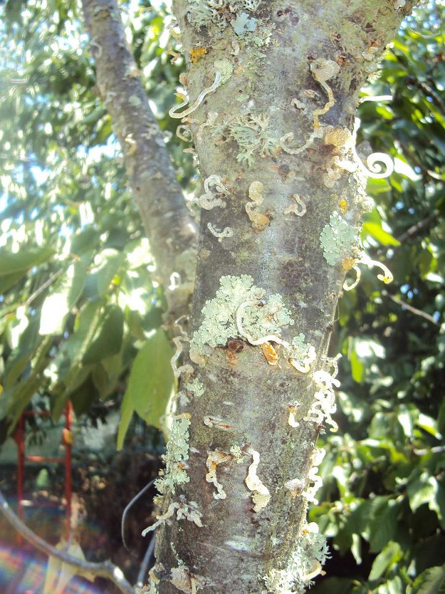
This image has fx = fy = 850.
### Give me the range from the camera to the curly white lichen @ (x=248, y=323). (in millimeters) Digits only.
533

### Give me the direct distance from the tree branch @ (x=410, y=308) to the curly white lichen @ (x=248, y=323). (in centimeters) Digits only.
66.5

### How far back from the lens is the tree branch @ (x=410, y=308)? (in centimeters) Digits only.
115.4

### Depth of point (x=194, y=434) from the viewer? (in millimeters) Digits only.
542

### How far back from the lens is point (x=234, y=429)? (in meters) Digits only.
0.531

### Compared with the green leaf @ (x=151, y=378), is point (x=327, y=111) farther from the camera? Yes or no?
no

